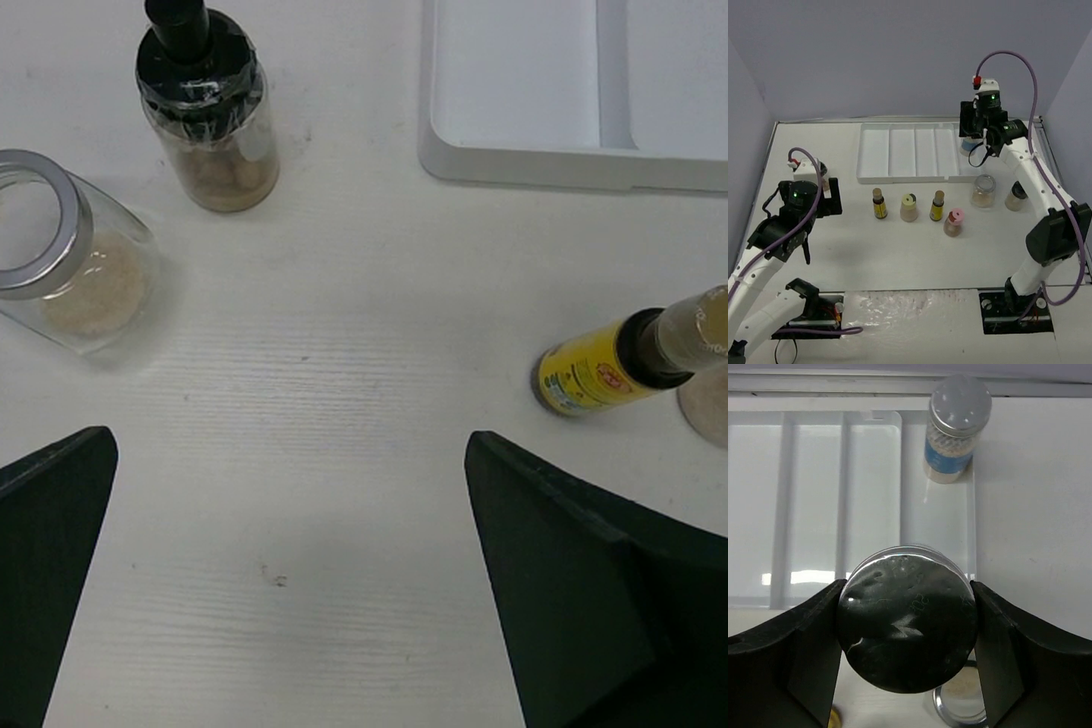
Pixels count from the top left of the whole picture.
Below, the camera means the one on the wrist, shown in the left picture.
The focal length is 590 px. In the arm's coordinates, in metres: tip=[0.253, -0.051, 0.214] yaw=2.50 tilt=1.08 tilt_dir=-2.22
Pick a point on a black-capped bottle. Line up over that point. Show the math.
Black-capped bottle: pixel (204, 107)
Spot straight below the gripper: (298, 470)
Error right in the image ≈ -0.043 m
Error up in the image ≈ 0.158 m
Image right, in the arm's axes = (cos(yaw), sin(yaw)) = (cos(2.50), sin(2.50)) = (-0.801, 0.598)
Image up, in the arm's axes = (-sin(yaw), cos(yaw)) = (-0.598, -0.801)
Move = error right * image right + error up * image up = -0.043 * (-0.801, 0.598) + 0.158 * (-0.598, -0.801) = (-0.060, -0.152) m
Goal = tip + move = (0.253, -0.051) + (-0.060, -0.152) = (0.193, -0.203) m
Length of the move = sqrt((-0.060)^2 + (-0.152)^2) = 0.163 m
Already lined up (within 0.02 m)? 0.163 >= 0.02, so no
